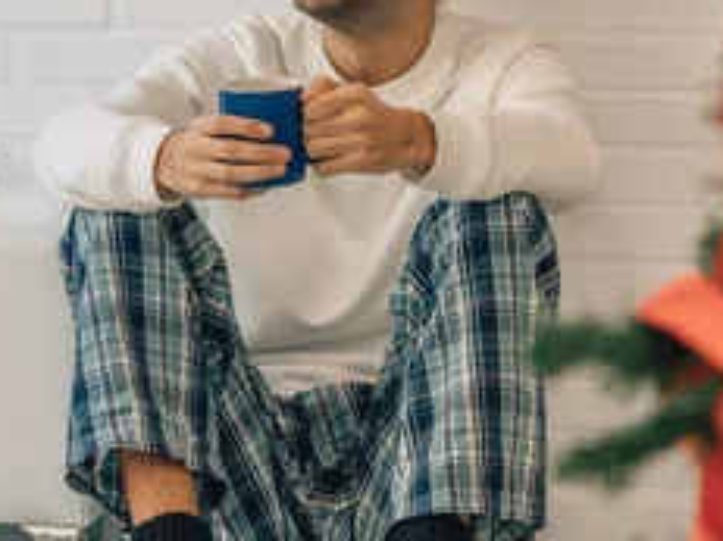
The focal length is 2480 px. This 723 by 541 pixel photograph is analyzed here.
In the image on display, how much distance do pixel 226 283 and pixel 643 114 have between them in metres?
0.62

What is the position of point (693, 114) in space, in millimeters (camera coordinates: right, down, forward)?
(411, -194, 3077)

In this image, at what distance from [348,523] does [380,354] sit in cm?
21

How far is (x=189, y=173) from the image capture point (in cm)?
248

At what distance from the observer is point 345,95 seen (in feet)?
7.97

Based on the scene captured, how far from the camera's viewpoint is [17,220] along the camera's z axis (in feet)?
9.43

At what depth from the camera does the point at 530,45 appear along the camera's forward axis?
2.83m

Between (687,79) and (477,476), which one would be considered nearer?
(477,476)

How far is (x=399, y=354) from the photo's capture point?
108 inches

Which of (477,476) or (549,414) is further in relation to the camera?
(549,414)

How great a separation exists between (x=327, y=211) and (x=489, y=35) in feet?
0.91

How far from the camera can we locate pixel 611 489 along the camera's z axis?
1094 mm

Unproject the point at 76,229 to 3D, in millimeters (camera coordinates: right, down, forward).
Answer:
(-314, -45, 2732)

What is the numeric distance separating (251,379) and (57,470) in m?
0.27

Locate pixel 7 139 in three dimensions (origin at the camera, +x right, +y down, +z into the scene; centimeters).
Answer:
(-46, -17, 324)

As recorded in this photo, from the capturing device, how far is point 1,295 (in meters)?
2.87

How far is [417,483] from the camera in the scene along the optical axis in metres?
2.60

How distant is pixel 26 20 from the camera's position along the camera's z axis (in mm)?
3204

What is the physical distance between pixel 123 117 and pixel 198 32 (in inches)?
19.4

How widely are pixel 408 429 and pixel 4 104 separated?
0.86 metres
